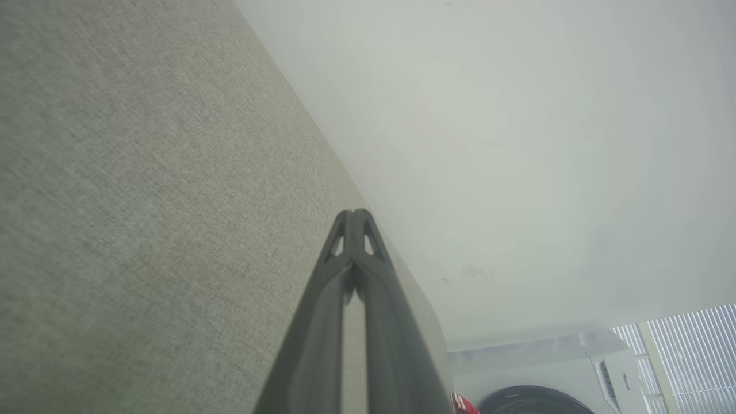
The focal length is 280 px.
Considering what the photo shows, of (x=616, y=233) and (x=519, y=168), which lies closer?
(x=519, y=168)

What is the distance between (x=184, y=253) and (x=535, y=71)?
0.61 meters

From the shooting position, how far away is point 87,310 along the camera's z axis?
11.3cm

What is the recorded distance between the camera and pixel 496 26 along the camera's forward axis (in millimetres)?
479

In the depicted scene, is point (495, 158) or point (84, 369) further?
point (495, 158)

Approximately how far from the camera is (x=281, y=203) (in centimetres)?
24.6

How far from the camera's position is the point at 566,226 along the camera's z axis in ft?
2.37

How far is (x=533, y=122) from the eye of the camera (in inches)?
22.53

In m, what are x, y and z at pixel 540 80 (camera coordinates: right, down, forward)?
(0.327, -0.219, 0.524)

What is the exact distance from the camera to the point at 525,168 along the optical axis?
0.64 metres

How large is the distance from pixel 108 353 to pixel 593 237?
37.46 inches

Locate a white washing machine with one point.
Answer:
(552, 368)

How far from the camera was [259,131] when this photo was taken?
257 millimetres

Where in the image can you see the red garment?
(463,406)

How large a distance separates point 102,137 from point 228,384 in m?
0.15

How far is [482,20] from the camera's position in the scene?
477mm

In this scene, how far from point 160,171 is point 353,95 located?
0.46 metres

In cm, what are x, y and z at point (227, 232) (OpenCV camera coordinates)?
(-9.3, 2.4, 18.7)

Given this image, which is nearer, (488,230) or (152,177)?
(152,177)
